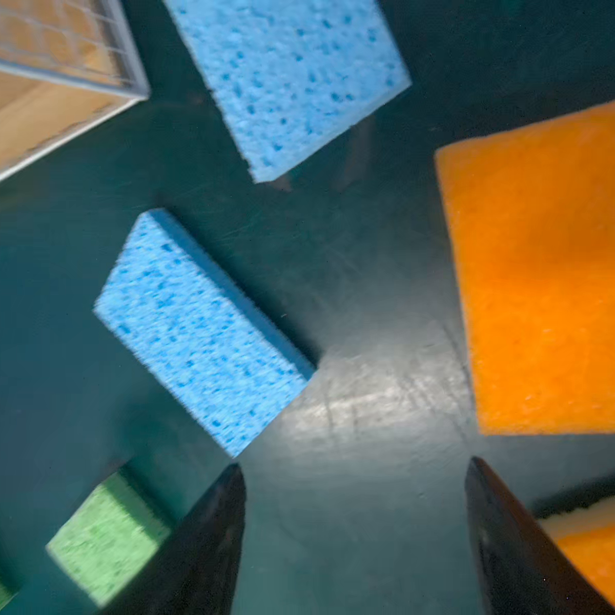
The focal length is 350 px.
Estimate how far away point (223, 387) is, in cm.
19.2
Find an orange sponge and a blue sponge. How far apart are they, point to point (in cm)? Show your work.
Orange sponge: at (551, 190), depth ≈ 12.2 cm
Blue sponge: at (172, 306), depth ≈ 18.7 cm
Gap in the image plane ≈ 17.2 cm
Depth gap = 18.7 - 12.2 = 6.5 cm
Total distance = √(gap in the image plane² + depth gap²) = √(17.2² + 6.5²) = 18.4 cm
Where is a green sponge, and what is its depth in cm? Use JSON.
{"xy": [114, 532], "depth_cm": 25.3}
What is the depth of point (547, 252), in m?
0.127
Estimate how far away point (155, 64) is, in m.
0.168
